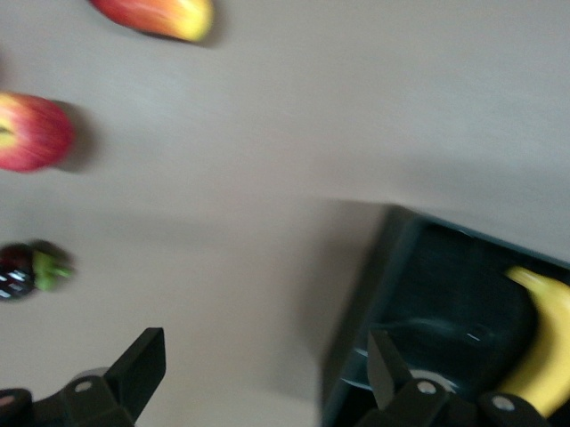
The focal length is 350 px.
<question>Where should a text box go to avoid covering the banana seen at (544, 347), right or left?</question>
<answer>left</answer>
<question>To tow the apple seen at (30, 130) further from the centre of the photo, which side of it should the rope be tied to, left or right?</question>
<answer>left</answer>
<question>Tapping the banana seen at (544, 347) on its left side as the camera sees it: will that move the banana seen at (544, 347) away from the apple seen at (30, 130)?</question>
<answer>yes</answer>
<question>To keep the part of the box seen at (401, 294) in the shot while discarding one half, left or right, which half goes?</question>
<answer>left</answer>
